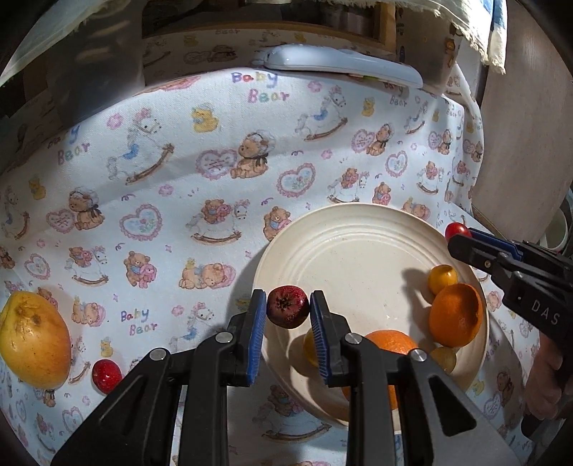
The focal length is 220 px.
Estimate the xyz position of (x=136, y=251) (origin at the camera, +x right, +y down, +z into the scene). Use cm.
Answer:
(-12.4, 1.0, 15.2)

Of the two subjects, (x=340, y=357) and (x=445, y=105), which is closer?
(x=340, y=357)

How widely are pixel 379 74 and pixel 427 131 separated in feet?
0.432

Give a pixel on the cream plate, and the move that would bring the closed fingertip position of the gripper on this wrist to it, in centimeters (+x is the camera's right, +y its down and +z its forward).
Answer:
[344,229], offset (5.5, -4.3, 7.0)

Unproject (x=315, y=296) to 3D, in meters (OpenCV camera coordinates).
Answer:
(0.015, 0.029, 0.108)

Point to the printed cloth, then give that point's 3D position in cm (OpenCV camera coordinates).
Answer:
(215, 171), at (-4.9, -4.7, 14.4)

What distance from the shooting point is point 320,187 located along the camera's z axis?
0.199 m

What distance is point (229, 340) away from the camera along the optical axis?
73mm

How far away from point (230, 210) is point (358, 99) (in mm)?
139

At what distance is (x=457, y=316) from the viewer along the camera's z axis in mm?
105

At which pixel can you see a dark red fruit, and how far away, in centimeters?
(287,311), 11.0 centimeters

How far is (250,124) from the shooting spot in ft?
0.420

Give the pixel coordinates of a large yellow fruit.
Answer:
(34, 340)

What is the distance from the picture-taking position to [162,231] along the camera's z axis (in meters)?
0.154

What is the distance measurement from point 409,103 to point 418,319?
0.668ft

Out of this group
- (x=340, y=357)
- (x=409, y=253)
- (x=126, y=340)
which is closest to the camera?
(x=340, y=357)

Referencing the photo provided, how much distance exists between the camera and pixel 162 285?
0.536ft

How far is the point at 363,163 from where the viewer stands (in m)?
0.202

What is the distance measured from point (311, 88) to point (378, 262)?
0.493 feet

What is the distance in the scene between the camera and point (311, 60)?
0.359 ft

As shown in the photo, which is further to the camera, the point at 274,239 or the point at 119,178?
the point at 274,239
